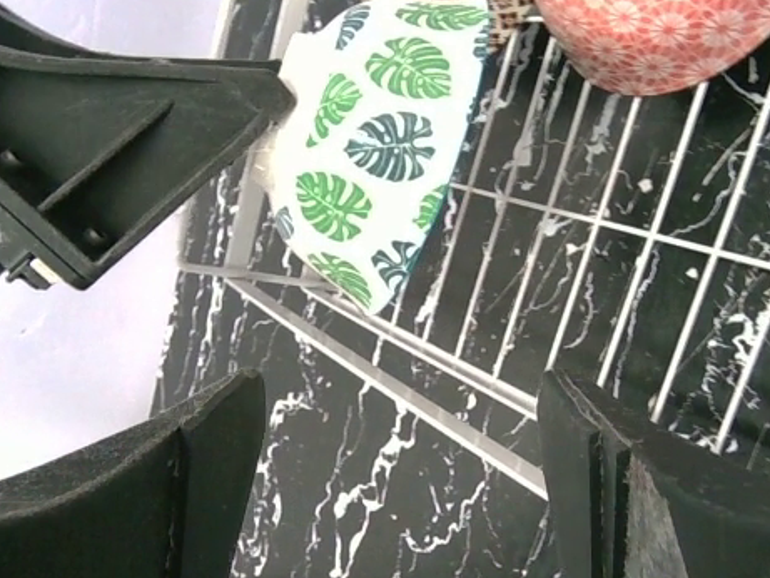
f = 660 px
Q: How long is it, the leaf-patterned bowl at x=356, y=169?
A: 93 millimetres
